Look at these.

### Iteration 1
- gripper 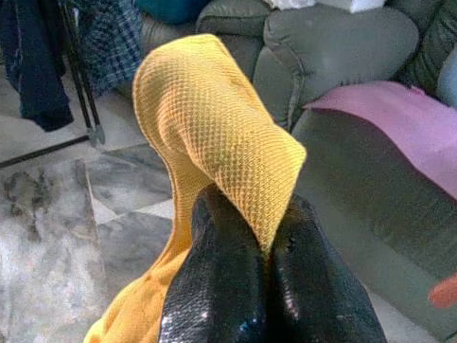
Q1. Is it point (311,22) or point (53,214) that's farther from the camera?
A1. point (53,214)

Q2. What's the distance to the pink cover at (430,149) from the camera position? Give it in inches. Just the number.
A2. 31.0

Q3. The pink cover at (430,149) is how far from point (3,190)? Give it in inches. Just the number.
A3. 43.2


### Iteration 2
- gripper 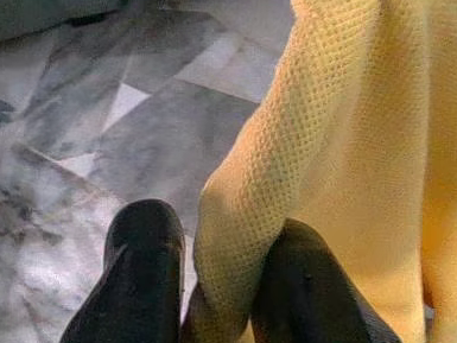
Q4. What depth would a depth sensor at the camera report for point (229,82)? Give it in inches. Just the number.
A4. 39.9

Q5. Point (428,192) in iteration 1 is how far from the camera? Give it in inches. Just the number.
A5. 29.2


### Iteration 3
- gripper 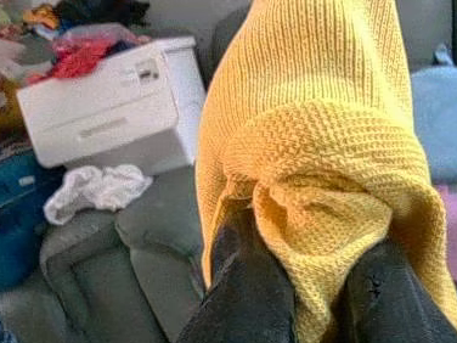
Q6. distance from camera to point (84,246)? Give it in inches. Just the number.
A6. 41.7


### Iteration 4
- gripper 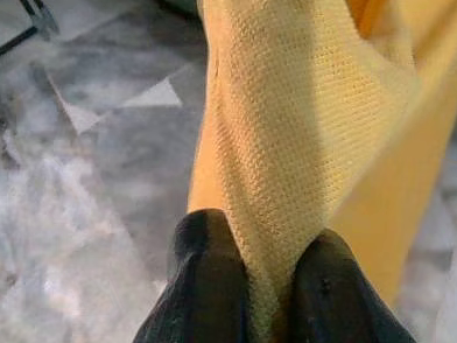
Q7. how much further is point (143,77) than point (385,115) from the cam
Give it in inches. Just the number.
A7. 41.5


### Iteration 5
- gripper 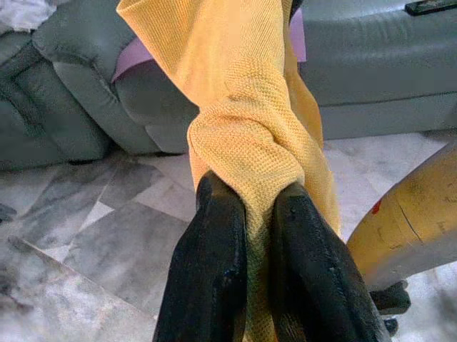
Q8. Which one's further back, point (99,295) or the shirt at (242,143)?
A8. point (99,295)

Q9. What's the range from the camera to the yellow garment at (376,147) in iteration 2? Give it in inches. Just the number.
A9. 4.0

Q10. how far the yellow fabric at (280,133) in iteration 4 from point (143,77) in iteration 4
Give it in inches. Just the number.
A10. 44.0

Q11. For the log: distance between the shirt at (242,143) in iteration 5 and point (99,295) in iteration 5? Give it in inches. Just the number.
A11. 38.0

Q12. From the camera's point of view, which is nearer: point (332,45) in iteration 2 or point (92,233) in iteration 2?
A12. point (332,45) in iteration 2

